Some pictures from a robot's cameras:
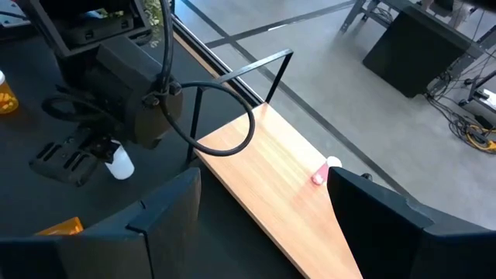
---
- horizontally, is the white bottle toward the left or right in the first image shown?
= left
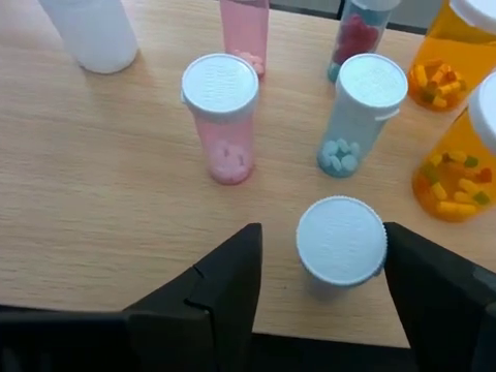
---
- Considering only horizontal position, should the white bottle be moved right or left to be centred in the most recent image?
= right
